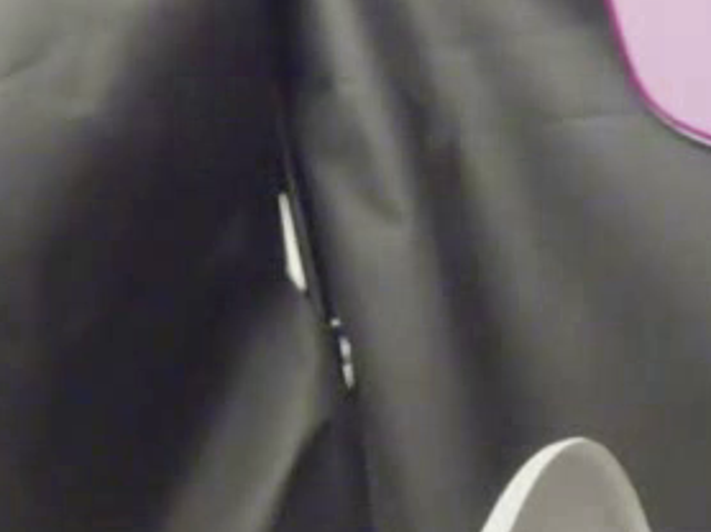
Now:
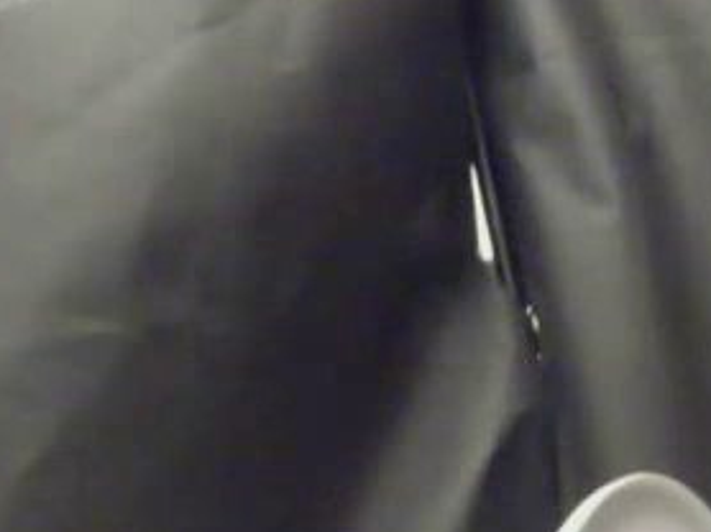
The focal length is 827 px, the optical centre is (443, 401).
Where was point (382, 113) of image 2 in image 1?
[178, 144]
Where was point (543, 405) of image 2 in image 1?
[340, 419]
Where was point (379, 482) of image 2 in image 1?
[180, 497]
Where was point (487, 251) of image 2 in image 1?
[295, 268]
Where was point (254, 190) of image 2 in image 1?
[49, 227]
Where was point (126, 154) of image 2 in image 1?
out of view
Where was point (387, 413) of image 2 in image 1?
[185, 432]
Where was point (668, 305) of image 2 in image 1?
[461, 317]
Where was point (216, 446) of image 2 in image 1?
[19, 470]
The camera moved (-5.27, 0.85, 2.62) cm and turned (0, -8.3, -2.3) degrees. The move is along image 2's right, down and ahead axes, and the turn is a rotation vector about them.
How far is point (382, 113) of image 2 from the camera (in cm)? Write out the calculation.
Match in image 1: (178, 144)
Lens distortion: too large to triangulate
Estimated depth ≈ 48.1 cm
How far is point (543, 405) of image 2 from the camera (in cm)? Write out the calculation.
Match in image 1: (340, 419)
Lens distortion: small
Without the rotation = (340, 419) rotated by (0, 8.3, 2.3) degrees = (460, 417)
Disparity in x = 460 − 543 = -83 px
Pixels from centre = 460 − 443 = 17 px
Depth = (focal length × move right − pixels from centre × move ahead) / disparity = (827 × (-5.27) − 17 × 2.62) / (-83) = (-4358.29 − 44.54) / (-83) = -4402.83 / (-83) = 53.0 cm
